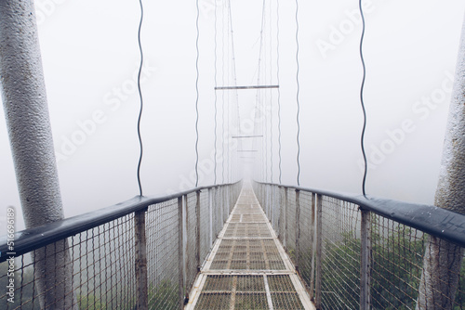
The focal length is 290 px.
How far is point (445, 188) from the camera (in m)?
1.802
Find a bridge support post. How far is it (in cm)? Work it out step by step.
Position in the image: (298, 227)
Endpoints: (298, 189), (298, 270)
Size in the image = 270 - 189 = 81 px
Real size ≈ 105.3 cm
Depth = focal length · real size / size in the image = 290 · 105.3 / 81 = 377.0 cm
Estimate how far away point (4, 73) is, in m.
1.735
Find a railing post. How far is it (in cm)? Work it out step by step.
Position in the image: (312, 248)
Endpoints: (312, 300), (313, 193)
Size in the image = √((313 - 312)² + (300 - 193)²) = 107 px
Real size ≈ 111.7 cm
Depth = focal length · real size / size in the image = 290 · 111.7 / 107 = 302.7 cm
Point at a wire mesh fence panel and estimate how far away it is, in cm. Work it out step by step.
Position in the image: (306, 238)
Endpoints: (306, 192), (307, 289)
Size in the image = √((307 - 306)² + (289 - 192)²) = 97 px
Real size ≈ 113.9 cm
Depth = focal length · real size / size in the image = 290 · 113.9 / 97 = 340.5 cm
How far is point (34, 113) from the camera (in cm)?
179.4
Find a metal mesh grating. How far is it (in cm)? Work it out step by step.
Position in the image: (247, 255)
Endpoints: (214, 256), (280, 255)
Size in the image = √((280 - 214)² + (256 - 255)²) = 66 px
Real size ≈ 100.5 cm
Depth = focal length · real size / size in the image = 290 · 100.5 / 66 = 441.6 cm
